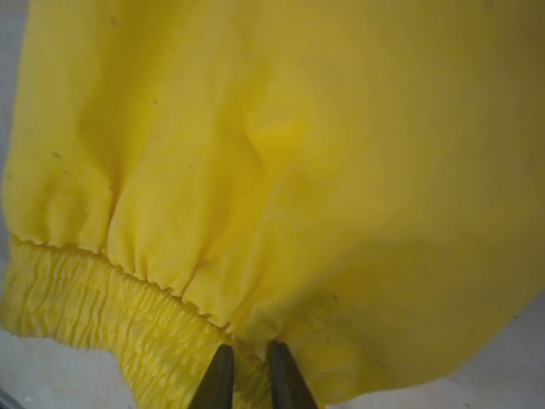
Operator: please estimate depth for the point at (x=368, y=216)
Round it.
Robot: 9 cm from the camera.
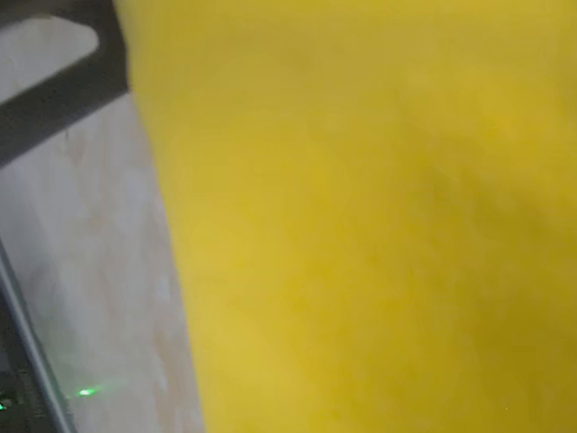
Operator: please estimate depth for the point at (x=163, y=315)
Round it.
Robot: 23 cm from the camera.
